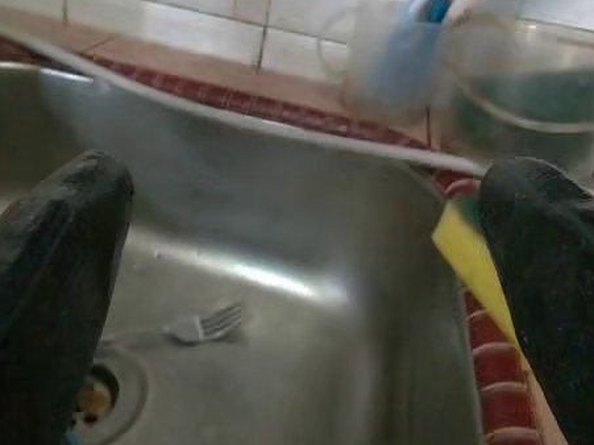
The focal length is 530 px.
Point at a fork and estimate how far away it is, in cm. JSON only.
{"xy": [199, 329], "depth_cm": 39.9}
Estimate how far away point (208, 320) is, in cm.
40.6
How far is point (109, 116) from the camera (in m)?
0.41
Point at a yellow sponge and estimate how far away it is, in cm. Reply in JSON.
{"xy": [460, 238], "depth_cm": 24.5}
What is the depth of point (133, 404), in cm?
34.3
